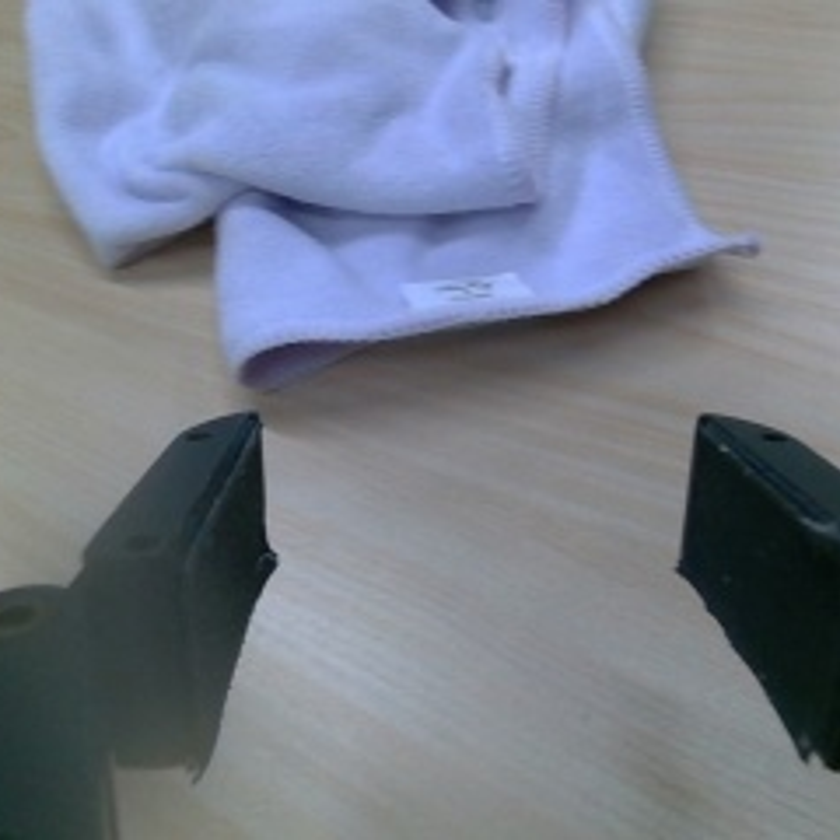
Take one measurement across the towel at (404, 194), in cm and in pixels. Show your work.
Physical size ≈ 20.5 cm
Edges: (61, 194), (680, 194)
Size in the image = 680 − 61 = 619 px
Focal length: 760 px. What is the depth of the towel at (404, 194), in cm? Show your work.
Depth = focal length × physical size / size in the image = 760 × 20.5 / 619 = 25.2 cm
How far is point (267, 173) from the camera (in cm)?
23.8
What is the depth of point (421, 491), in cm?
17.9
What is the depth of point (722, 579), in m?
0.09
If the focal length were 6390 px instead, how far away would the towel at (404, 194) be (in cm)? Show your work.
Depth = focal length × physical size / size in the image = 6390 × 20.5 / 619 = 211.6 cm
